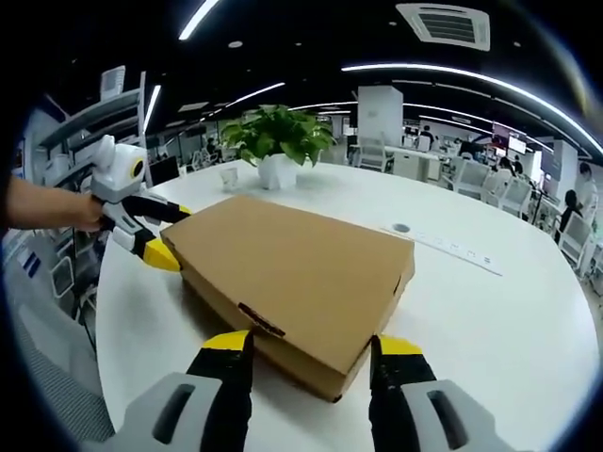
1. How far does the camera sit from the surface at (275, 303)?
about 0.122 m
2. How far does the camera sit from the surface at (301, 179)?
about 0.796 m
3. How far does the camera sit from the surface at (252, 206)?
about 0.270 m
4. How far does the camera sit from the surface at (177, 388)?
about 0.045 m
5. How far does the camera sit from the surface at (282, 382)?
about 0.151 m
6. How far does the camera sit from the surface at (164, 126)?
about 4.265 m
